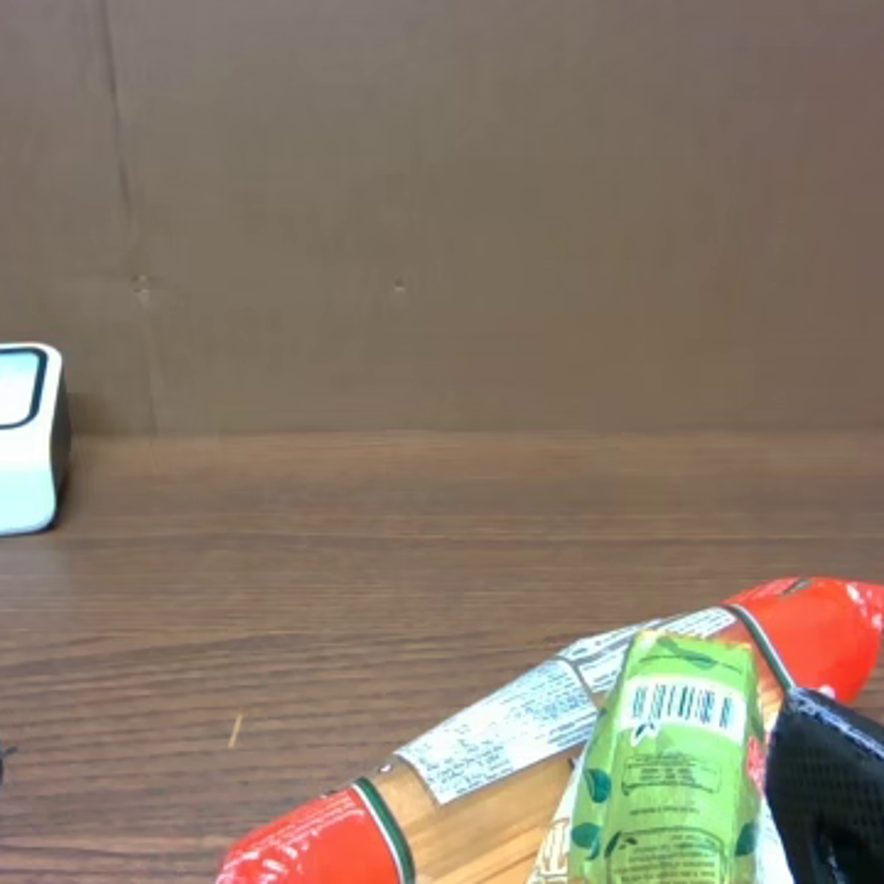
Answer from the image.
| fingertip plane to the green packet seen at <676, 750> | 10 centimetres |
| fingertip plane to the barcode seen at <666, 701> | 11 centimetres |
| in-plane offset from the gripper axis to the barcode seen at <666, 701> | right by 9 centimetres / down by 10 centimetres |
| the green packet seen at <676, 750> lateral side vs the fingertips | right |
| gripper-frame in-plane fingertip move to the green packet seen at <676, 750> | right by 8 centimetres / down by 10 centimetres |
